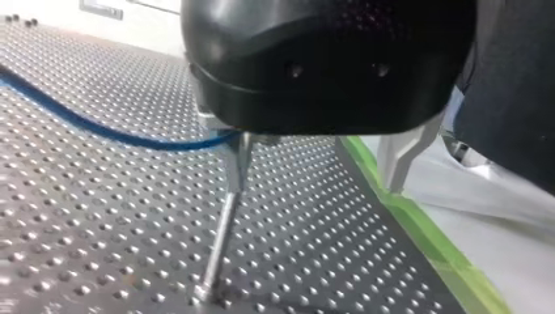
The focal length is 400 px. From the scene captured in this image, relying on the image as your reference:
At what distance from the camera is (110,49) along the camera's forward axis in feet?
2.27

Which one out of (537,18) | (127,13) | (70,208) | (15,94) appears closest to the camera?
(70,208)

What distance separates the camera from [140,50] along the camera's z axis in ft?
2.46

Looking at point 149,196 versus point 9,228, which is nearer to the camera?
point 9,228

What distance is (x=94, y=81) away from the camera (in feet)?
1.71

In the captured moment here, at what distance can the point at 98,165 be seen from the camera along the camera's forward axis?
33.9cm

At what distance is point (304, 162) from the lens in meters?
0.48

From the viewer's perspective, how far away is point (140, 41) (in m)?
1.17

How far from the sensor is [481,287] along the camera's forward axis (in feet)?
1.11

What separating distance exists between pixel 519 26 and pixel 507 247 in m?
0.52

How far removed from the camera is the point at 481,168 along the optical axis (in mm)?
791

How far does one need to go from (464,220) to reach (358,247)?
195 millimetres

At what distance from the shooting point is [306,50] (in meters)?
0.08

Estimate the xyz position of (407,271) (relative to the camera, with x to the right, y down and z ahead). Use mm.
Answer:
(104, 84, 329)

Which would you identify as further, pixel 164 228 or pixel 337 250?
pixel 337 250

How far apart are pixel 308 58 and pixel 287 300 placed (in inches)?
8.17

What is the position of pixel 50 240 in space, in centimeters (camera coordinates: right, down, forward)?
(-14.2, 4.3, 24.4)

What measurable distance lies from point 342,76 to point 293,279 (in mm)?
218

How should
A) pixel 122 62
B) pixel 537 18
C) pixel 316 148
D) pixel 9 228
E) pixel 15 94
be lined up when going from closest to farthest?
pixel 9 228
pixel 15 94
pixel 316 148
pixel 122 62
pixel 537 18

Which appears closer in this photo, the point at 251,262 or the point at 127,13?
the point at 251,262

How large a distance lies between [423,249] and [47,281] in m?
0.30

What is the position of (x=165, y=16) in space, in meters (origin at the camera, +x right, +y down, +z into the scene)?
(-0.345, -0.454, 1.183)

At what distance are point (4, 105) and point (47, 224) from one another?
204 millimetres
